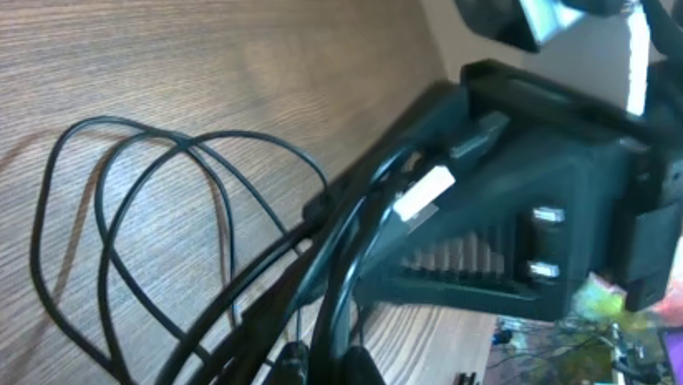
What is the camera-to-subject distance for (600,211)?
0.172m

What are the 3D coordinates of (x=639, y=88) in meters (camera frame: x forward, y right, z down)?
(0.180, 0.099, -0.035)

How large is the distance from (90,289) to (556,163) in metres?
0.221

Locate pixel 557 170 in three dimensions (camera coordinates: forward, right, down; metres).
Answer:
(0.158, 0.063, -0.007)

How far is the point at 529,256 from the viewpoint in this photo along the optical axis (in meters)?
0.172

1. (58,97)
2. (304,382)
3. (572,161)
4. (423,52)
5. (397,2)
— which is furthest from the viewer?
(423,52)

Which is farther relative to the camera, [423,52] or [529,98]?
[423,52]

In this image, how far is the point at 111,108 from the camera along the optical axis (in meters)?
0.297

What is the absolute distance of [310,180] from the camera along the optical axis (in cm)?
46.4

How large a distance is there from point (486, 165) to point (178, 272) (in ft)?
0.701

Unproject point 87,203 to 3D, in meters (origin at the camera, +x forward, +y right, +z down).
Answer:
(0.271, -0.130, 0.005)

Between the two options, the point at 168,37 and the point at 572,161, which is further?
the point at 168,37

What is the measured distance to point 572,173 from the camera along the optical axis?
0.520 feet

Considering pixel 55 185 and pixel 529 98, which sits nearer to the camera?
pixel 529 98

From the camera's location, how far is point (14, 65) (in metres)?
0.252

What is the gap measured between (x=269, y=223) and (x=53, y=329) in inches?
7.04

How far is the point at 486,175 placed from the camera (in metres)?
0.157

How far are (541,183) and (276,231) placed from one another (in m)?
0.270

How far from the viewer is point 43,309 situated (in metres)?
0.240

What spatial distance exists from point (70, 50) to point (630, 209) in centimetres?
27.4

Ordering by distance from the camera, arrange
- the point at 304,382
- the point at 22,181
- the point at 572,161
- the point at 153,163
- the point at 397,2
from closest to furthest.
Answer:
the point at 304,382, the point at 572,161, the point at 22,181, the point at 153,163, the point at 397,2

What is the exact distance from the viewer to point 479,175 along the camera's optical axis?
0.516 ft

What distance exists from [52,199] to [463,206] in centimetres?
20.1
